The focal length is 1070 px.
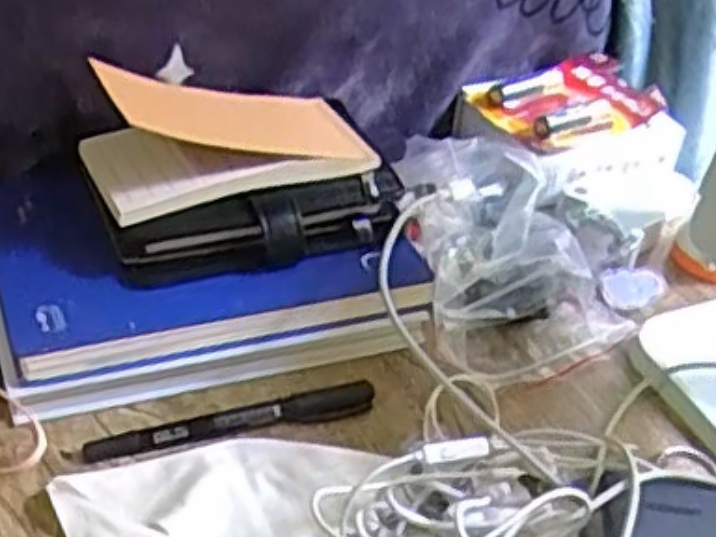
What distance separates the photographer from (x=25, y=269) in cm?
52.0

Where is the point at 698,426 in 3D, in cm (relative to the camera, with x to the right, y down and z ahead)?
(16.3, 7.6, 52.4)

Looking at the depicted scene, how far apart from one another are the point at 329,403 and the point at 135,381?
0.304 feet

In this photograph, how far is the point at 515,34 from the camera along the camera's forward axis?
69.4 cm

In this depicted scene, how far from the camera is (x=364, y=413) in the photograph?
1.681 feet

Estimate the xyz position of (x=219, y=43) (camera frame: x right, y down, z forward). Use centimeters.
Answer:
(-7.5, -11.9, 57.6)

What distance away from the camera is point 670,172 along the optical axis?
68.2 centimetres

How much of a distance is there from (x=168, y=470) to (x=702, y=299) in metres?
0.308

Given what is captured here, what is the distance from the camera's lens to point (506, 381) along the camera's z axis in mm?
539

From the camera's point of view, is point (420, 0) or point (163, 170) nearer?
point (163, 170)

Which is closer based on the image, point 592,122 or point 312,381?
point 312,381

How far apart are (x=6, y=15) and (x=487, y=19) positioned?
0.977 ft

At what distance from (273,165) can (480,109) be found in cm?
20.6

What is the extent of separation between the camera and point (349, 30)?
603 mm

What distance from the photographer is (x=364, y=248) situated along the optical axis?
54.9 centimetres

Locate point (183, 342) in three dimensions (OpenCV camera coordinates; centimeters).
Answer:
(-8.2, 3.5, 49.9)

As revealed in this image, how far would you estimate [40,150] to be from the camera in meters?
0.551

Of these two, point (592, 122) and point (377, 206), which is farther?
point (592, 122)

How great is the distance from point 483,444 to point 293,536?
0.089 meters

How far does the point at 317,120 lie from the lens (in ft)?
1.847

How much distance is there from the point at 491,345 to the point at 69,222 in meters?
0.227
